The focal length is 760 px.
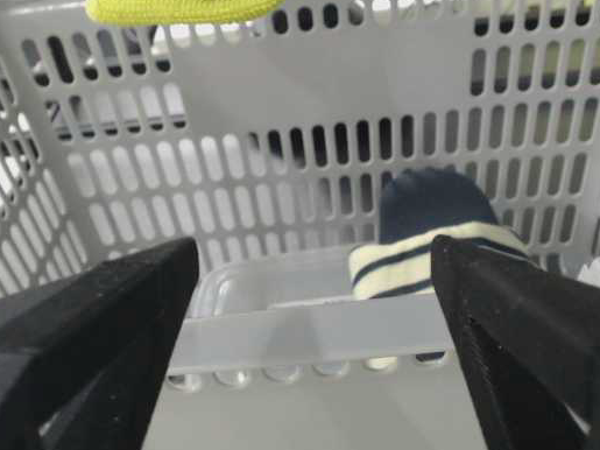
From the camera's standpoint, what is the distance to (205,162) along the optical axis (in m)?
0.477

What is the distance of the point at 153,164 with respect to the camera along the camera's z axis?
0.499 m

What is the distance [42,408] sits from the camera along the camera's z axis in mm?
93

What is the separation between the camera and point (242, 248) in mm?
508

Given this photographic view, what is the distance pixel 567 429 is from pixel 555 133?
388 millimetres

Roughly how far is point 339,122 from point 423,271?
0.160 meters

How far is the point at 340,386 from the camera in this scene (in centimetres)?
24.5

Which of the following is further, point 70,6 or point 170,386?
point 70,6

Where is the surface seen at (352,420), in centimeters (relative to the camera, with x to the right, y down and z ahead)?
(1.8, 6.7, 25.9)

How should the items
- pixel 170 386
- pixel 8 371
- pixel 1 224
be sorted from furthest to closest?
pixel 1 224 > pixel 170 386 > pixel 8 371

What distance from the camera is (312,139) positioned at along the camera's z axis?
0.474 meters

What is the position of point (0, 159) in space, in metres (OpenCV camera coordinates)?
(-0.162, -0.036, 0.409)

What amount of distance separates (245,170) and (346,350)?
0.283 m

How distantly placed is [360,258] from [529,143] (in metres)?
0.170

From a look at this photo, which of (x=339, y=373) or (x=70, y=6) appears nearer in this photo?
(x=339, y=373)

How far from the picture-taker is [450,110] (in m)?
0.468

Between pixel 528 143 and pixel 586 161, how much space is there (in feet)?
0.138

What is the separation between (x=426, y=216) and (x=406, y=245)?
5.3 cm

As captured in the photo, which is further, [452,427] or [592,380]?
[452,427]

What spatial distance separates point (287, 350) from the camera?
0.686 ft

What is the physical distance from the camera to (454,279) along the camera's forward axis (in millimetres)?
153

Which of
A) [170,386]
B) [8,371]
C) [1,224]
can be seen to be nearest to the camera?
[8,371]

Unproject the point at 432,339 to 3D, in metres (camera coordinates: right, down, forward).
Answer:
(0.037, 0.032, 0.208)
